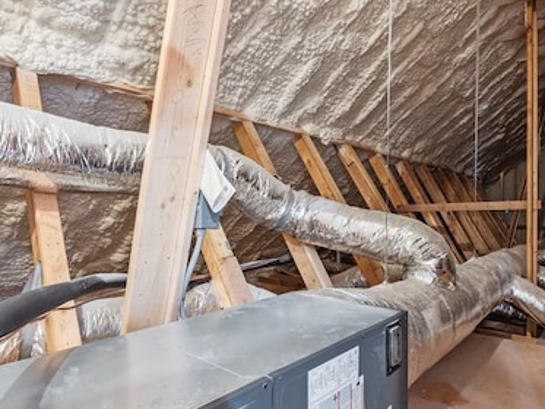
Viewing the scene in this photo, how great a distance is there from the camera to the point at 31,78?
126 cm

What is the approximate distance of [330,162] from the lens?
273 cm

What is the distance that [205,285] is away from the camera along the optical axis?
1.67 meters

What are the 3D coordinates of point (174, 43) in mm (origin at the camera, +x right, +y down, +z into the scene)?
(-192, -325, 868)

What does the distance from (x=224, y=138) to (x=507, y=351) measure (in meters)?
1.88

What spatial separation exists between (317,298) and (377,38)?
4.73 ft

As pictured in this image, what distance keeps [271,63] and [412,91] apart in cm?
114

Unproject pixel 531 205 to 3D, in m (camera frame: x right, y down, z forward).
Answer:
(1.51, 0.01, 2.27)

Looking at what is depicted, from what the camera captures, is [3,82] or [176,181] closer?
[176,181]

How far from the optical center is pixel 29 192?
1.22m

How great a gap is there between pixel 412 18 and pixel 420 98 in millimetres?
780

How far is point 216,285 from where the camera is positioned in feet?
4.27

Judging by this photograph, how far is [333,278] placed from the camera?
2.70m

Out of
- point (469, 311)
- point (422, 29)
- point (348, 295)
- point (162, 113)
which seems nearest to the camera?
point (162, 113)

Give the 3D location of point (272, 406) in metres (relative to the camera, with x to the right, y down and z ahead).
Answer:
(0.00, 0.27, 0.55)

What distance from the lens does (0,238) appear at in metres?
1.60

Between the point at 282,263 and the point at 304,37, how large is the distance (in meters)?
1.77

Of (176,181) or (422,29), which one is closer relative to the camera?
(176,181)

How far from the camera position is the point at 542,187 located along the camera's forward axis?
5.31 m

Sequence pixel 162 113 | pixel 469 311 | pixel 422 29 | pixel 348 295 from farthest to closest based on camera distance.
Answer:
1. pixel 422 29
2. pixel 469 311
3. pixel 348 295
4. pixel 162 113

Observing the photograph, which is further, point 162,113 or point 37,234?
point 37,234

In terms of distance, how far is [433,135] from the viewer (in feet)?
10.6

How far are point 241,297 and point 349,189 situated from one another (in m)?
2.06
